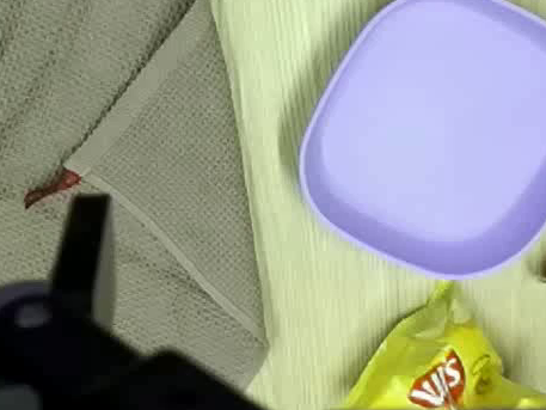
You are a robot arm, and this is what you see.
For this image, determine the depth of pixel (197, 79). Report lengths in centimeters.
Approx. 55.4 centimeters.
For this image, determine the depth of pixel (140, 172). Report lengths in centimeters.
Approx. 58.0 centimeters.
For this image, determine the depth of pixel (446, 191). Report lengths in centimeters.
Approx. 62.6 centimeters.
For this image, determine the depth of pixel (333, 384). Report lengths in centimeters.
Approx. 67.8 centimeters.
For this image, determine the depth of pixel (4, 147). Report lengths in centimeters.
Approx. 56.1 centimeters.
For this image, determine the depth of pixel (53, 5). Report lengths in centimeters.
Approx. 53.1 centimeters.
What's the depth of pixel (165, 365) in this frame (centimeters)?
Approx. 9.7 centimeters.
